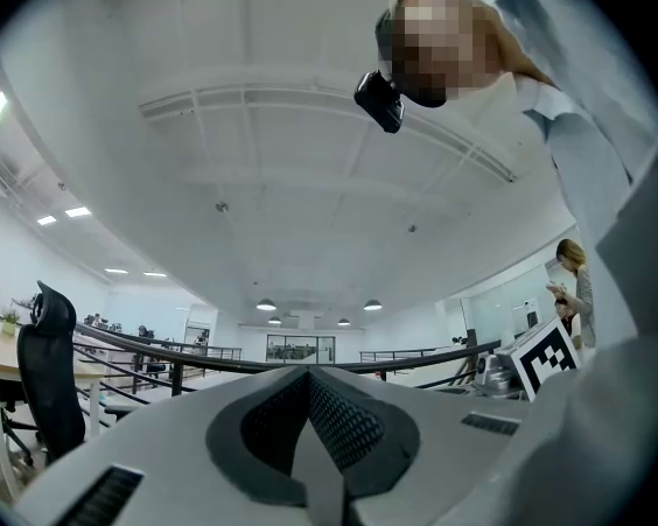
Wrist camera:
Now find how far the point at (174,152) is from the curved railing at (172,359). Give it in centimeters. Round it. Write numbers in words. two hundred eighty-nine centimetres
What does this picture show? A fisheye view of a bright, white-ceilinged office with a dark gripper in front, a black chair on the left, a curved railing, and a person leaning in at the upper right with others behind.
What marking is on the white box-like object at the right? It has a black and white square-patterned marker on it.
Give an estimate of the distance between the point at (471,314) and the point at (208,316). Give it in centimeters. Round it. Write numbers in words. eight hundred forty-four centimetres
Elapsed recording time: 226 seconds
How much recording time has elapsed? The elapsed recording time is 226 seconds.
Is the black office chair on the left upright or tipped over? Upright
